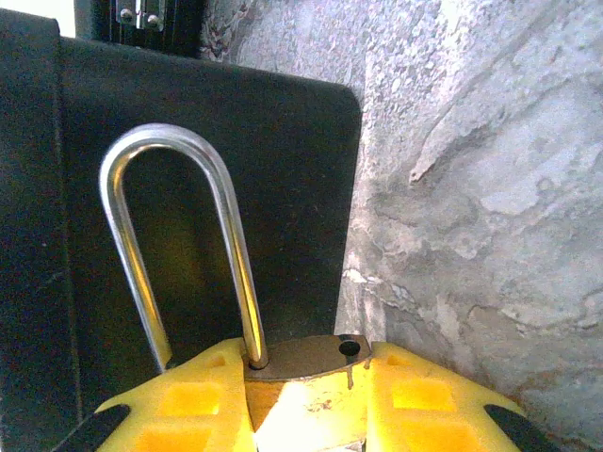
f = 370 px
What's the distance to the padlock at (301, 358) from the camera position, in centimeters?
Maybe 8.1 centimeters.

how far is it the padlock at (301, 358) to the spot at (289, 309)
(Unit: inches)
I get 1.0 inches.

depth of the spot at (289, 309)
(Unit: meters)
The camera is 0.106 meters from the spot at (289, 309).

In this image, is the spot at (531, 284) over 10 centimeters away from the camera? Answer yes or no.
No.

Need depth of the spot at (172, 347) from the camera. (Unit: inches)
3.5 inches, roughly.

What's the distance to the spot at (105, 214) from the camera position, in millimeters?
The depth is 72 millimeters.

